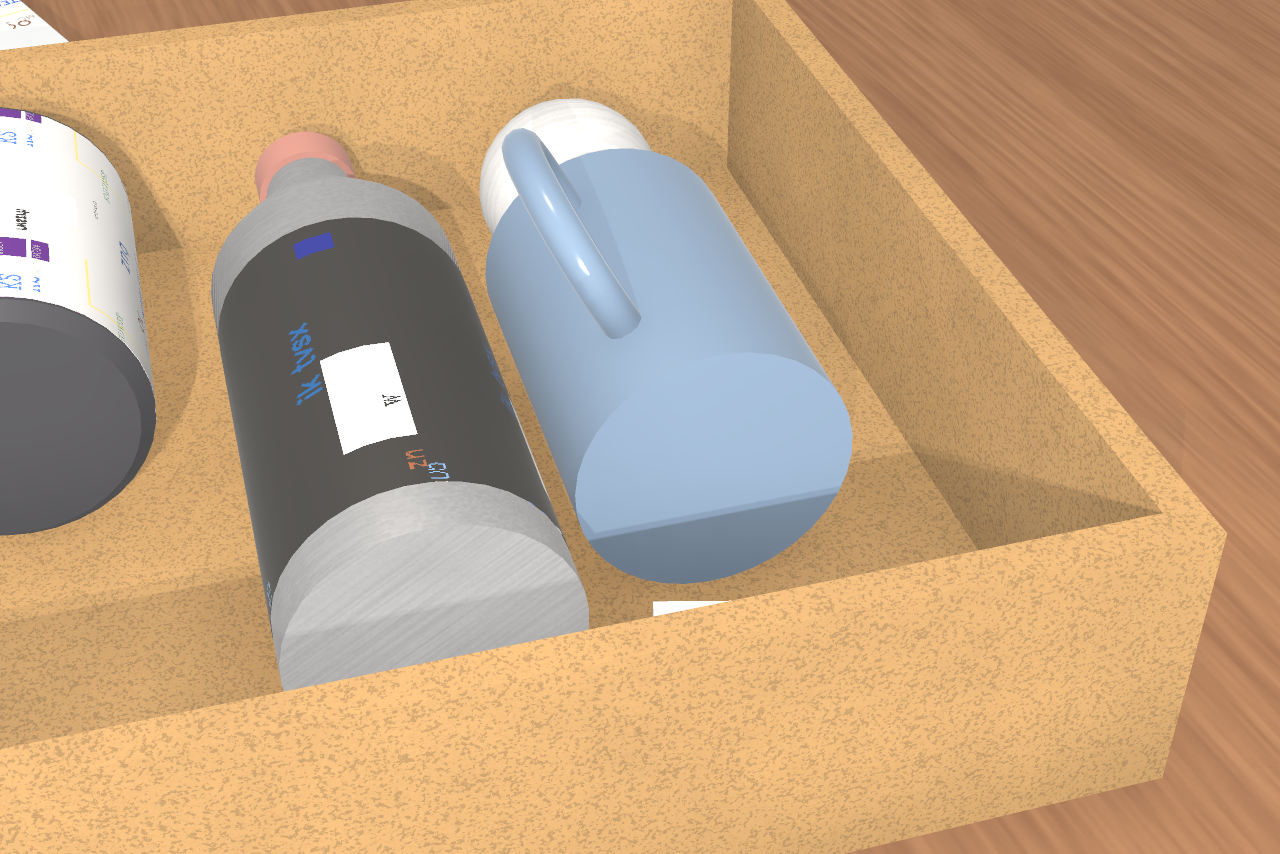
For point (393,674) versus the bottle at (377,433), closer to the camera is point (393,674).
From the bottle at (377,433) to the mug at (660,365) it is seven centimetres.
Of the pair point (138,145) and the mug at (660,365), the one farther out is point (138,145).
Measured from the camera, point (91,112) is fifty-five centimetres away.
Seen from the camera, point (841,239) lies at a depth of fifty-three centimetres.
